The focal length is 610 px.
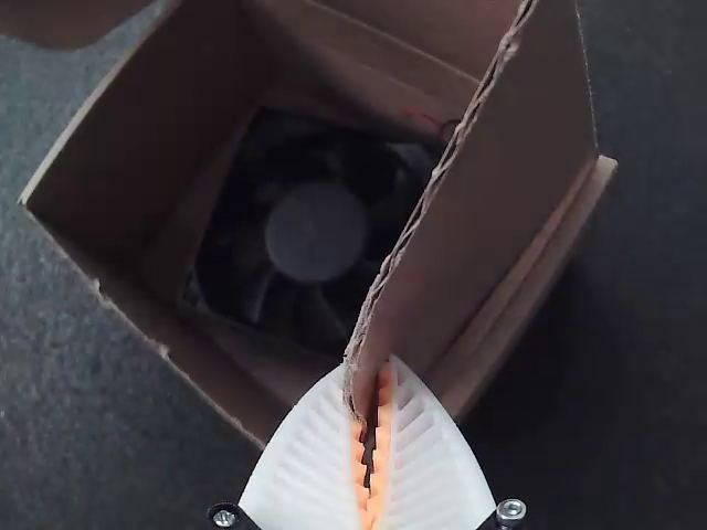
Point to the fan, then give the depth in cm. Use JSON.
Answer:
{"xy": [315, 236], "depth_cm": 25.1}

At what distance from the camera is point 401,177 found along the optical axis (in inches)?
10.01

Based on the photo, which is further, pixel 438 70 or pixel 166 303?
pixel 166 303

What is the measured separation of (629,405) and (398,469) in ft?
0.500

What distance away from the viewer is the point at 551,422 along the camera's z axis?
23.1 cm

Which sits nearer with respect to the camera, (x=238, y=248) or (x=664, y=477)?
(x=664, y=477)

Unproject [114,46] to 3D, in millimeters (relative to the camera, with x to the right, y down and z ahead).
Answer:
(-157, -147, 330)

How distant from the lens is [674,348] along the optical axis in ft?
0.752

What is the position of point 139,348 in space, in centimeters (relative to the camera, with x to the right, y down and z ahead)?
(-10.6, 3.3, 27.2)

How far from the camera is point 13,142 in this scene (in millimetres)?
327

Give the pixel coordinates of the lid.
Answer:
(508, 188)

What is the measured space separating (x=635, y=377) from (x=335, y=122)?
0.182 metres

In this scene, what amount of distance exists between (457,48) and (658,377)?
15.7 centimetres

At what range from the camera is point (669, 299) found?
235 mm

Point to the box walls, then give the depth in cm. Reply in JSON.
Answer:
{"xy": [101, 199], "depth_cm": 23.6}

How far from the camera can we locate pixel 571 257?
0.815 ft

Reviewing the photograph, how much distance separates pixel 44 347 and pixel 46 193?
11.2cm

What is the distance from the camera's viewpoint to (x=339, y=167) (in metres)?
0.260

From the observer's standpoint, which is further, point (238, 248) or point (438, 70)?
point (238, 248)

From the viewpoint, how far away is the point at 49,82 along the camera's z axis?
0.335 m
